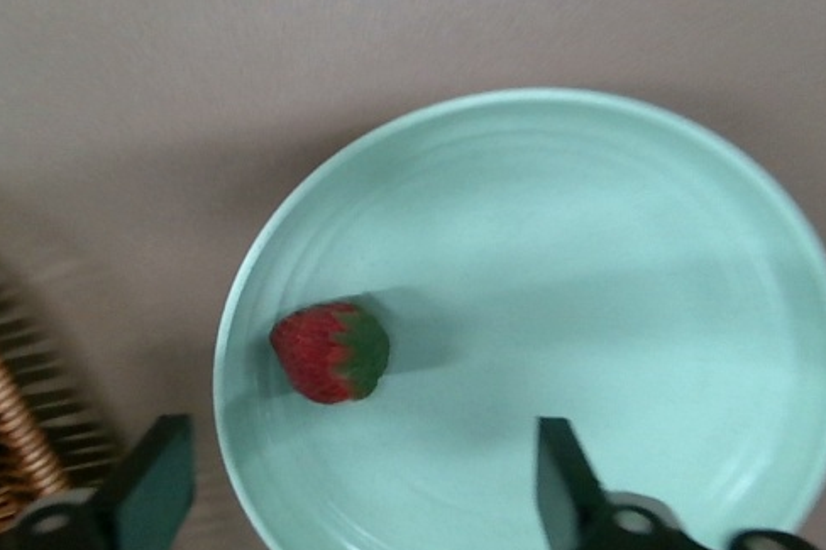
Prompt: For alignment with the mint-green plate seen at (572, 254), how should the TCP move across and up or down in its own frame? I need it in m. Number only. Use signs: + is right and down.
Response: (+0.065, -0.036)

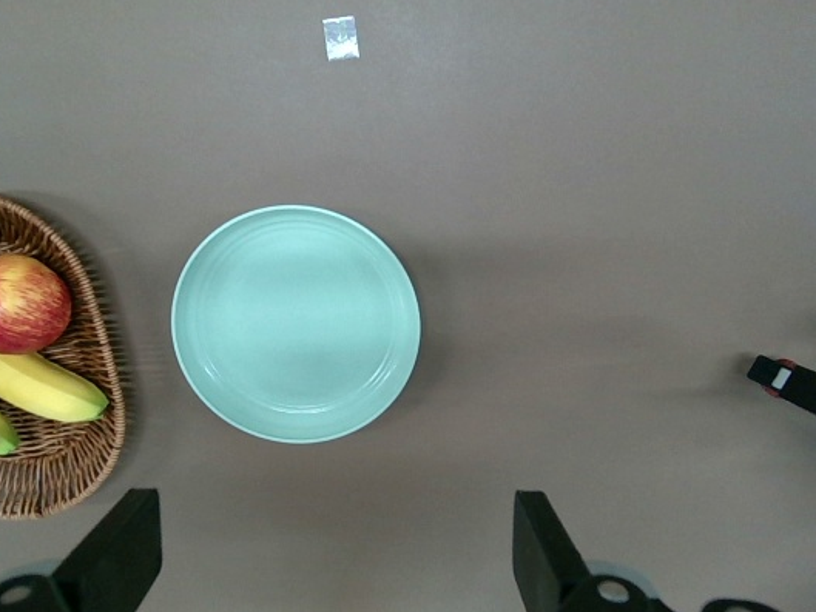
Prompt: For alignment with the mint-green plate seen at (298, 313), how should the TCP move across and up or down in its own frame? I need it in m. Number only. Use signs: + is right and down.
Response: (-0.055, -0.004)

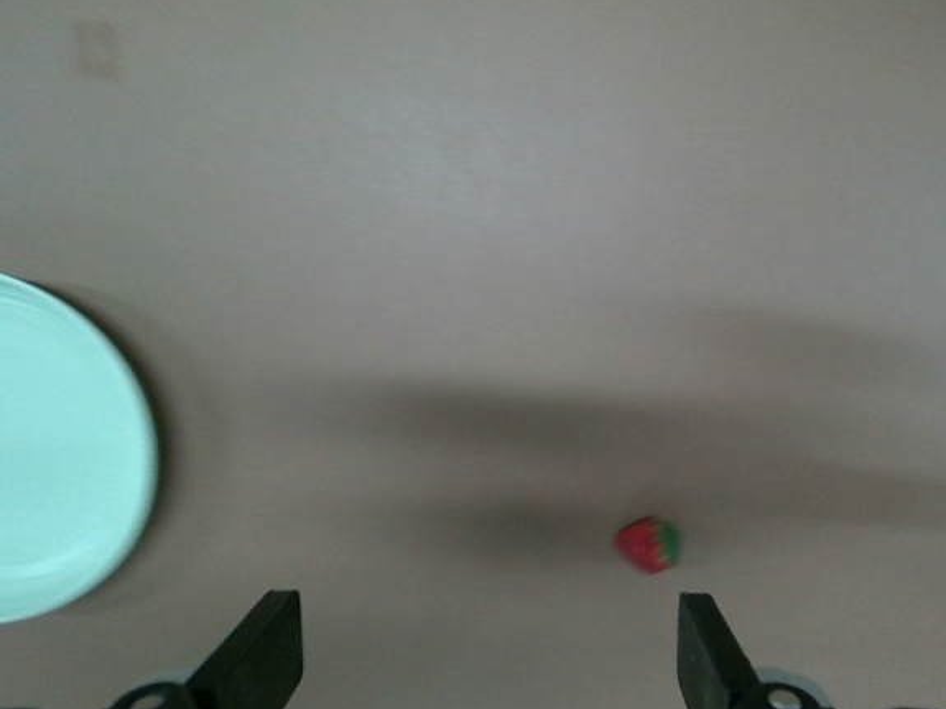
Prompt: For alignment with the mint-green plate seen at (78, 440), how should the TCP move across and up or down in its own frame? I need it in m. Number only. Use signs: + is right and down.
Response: (-0.252, -0.002)

